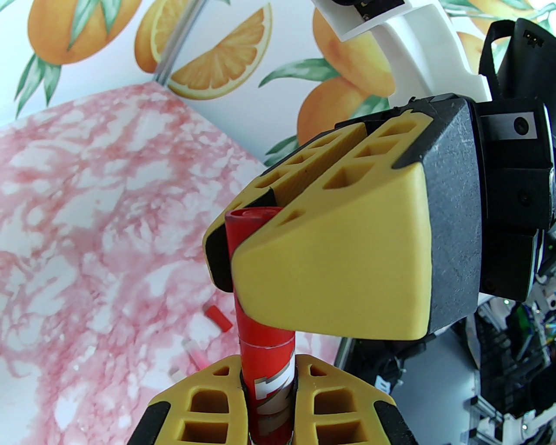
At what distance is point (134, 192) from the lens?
1.384 feet

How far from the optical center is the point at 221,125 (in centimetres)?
71.9

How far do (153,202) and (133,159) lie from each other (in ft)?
0.330

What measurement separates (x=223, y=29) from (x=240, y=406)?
743 mm

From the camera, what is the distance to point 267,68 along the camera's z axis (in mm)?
603

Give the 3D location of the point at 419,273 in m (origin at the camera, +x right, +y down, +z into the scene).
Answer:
(0.027, 0.009, 0.047)

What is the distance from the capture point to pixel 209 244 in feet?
0.230

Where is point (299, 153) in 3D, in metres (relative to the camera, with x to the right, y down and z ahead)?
(0.010, -0.023, 0.096)

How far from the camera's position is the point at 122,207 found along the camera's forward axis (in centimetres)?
39.0

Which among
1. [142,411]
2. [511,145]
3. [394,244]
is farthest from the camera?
[142,411]

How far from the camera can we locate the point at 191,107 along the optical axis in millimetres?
722

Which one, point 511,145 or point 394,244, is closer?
point 394,244

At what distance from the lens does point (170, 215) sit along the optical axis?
1.427ft

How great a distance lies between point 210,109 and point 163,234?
0.432 meters

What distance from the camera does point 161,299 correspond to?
0.342 metres

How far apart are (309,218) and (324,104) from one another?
61.9cm

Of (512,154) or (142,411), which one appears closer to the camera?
(512,154)
